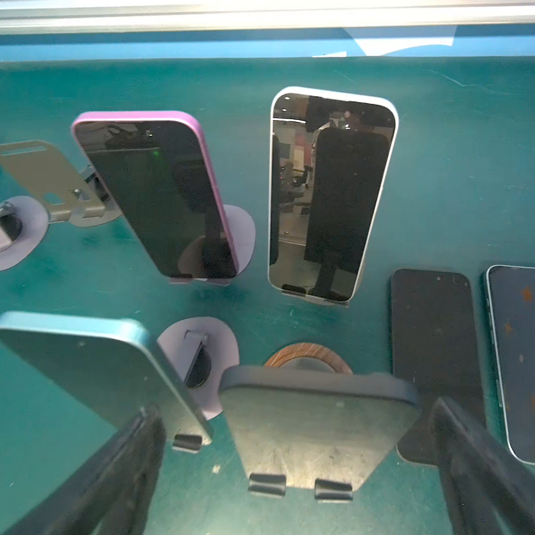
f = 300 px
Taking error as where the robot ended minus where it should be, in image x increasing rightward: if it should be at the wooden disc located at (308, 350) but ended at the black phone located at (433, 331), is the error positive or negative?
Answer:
Positive.
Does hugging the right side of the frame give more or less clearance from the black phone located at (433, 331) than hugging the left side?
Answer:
Less.
